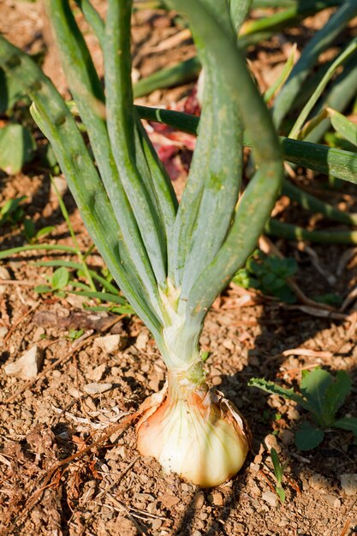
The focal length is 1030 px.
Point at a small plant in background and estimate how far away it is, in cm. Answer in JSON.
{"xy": [268, 276], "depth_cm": 85.9}
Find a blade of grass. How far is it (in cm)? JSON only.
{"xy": [73, 235], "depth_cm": 82.1}
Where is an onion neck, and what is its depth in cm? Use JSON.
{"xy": [179, 336], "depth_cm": 67.3}
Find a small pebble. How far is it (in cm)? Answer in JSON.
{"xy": [26, 365], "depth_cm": 75.9}
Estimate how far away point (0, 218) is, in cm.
87.9
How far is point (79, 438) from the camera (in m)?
0.72
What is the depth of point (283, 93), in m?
0.93
